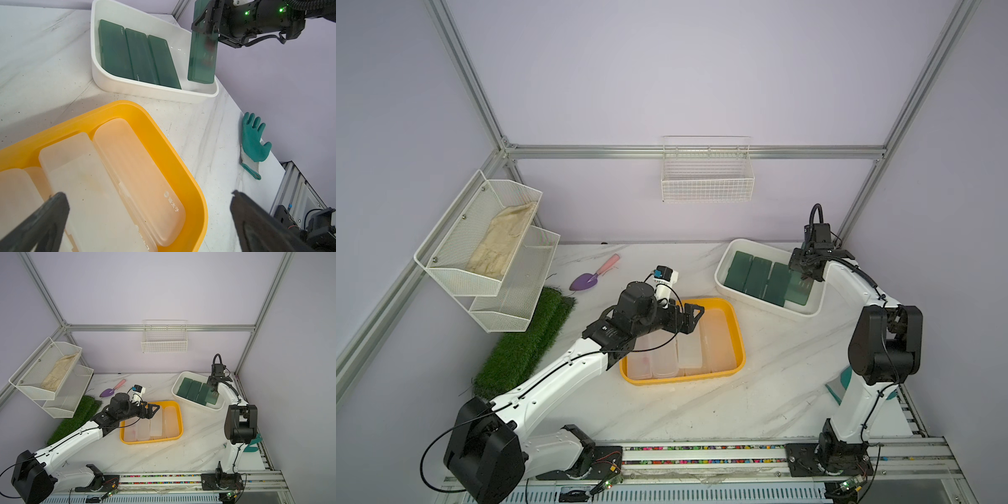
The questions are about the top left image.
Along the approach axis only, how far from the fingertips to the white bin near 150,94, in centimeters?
approximately 31 centimeters

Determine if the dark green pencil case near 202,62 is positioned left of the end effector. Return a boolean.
false

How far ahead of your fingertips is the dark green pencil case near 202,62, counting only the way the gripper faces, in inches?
approximately 14 inches

